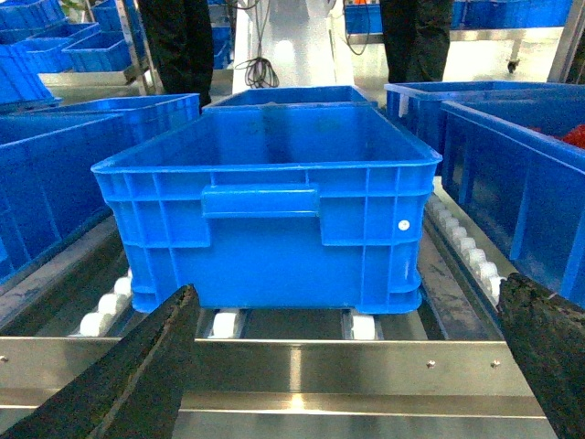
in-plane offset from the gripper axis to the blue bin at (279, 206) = 1.1 inches left, 2.8 inches down.
